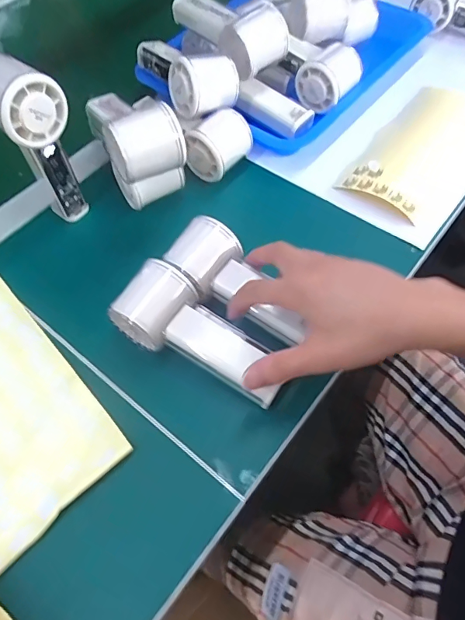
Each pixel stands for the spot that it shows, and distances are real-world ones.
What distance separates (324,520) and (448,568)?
15.1 cm

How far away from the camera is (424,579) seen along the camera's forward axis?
0.427 meters

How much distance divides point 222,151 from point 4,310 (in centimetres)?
28.2

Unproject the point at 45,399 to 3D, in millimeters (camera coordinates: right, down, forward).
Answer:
(-151, 72, 350)

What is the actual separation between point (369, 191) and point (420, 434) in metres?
0.303

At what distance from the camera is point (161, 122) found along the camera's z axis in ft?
1.214

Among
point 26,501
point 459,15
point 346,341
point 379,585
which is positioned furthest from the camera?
point 459,15

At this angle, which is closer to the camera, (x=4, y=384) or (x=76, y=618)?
(x=76, y=618)

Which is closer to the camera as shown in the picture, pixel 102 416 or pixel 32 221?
pixel 102 416

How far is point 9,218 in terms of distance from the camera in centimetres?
48.4

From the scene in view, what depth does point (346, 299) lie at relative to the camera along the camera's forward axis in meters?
0.288

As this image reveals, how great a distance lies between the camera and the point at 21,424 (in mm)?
340

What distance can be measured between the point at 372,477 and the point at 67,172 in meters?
0.588

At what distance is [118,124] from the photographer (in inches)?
14.30

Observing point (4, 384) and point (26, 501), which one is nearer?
point (26, 501)

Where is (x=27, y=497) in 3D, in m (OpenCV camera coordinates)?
(-0.147, 0.134, 0.310)

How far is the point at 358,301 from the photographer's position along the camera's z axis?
28.5cm

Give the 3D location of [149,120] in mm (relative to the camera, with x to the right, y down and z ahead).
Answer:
(-71, -162, 369)

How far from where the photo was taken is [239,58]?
18.47 inches

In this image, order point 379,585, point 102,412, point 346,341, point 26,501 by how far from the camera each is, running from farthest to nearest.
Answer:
1. point 379,585
2. point 102,412
3. point 26,501
4. point 346,341

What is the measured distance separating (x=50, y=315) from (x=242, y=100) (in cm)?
31.9

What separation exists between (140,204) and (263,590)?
1.427 feet

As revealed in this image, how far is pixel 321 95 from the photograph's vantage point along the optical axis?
488 mm
